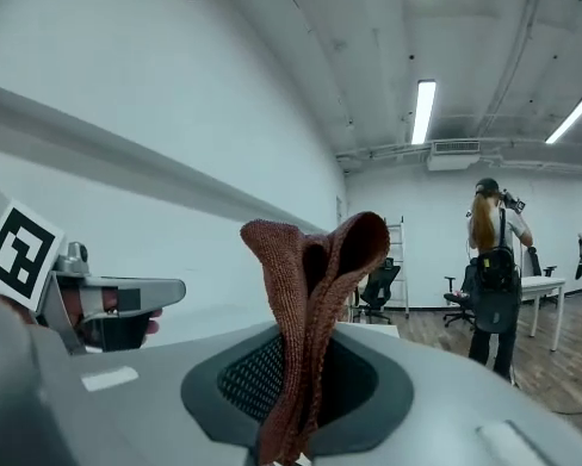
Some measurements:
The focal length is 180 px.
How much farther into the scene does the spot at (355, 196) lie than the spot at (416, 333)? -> 1.71 m
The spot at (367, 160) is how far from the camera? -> 3.29 m
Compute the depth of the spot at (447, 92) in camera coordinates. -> 1.57 m
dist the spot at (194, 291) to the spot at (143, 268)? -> 0.31 m
